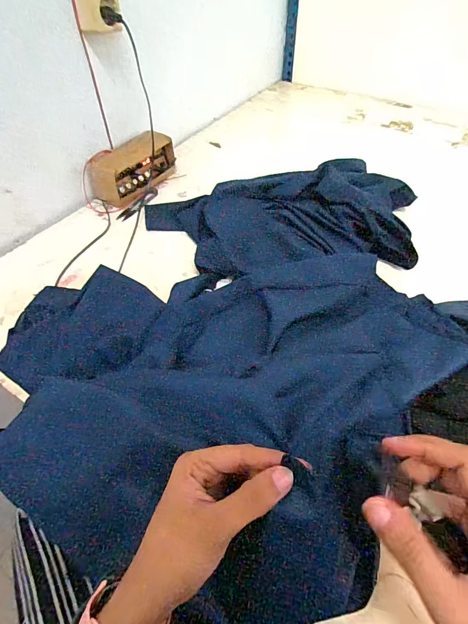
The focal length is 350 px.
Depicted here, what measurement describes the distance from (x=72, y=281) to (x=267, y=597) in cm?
52.5

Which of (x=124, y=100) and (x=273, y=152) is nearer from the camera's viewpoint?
(x=124, y=100)

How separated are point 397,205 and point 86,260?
582 millimetres

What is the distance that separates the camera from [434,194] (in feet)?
2.36

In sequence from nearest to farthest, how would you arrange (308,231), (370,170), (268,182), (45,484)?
(45,484), (308,231), (268,182), (370,170)

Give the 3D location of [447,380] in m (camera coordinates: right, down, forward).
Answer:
(0.241, 0.077, 0.395)

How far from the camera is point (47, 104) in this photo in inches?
22.87

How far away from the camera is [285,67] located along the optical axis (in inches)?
43.40

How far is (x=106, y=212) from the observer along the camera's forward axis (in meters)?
0.69

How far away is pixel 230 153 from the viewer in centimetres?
85.3

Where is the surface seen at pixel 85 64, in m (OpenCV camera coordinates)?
(-0.258, -0.428, 0.604)

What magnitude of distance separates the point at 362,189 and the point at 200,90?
523 millimetres

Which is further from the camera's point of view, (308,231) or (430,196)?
(430,196)

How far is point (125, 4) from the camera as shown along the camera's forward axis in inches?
23.76

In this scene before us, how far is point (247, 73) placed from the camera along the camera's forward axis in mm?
992

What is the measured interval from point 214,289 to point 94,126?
16.46 inches

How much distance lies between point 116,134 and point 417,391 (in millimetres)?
712

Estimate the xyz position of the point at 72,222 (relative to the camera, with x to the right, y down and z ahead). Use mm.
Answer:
(-310, -172, 670)

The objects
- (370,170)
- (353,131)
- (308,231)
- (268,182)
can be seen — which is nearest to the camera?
(308,231)

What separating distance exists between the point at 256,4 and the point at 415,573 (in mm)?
1181

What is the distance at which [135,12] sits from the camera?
2.071 feet

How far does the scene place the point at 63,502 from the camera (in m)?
0.42

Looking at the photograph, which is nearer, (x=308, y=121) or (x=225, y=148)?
(x=225, y=148)
